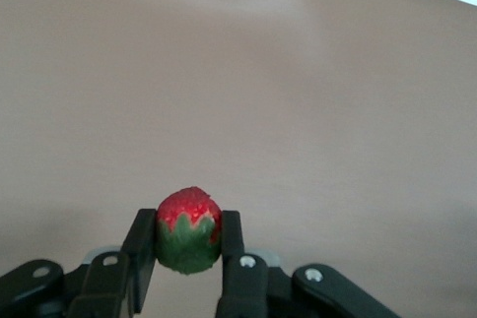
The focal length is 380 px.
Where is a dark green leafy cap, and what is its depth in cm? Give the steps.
Position in the image: (187, 230)
Edge pixels: (188, 187), (188, 274)
Size in the image = 274 - 187 = 87 px
Physical size ≈ 3.2 cm
Depth = focal length × physical size / size in the image = 380 × 3.2 / 87 = 14.0 cm
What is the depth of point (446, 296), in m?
0.369
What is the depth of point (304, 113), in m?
0.382
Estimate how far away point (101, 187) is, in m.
0.303
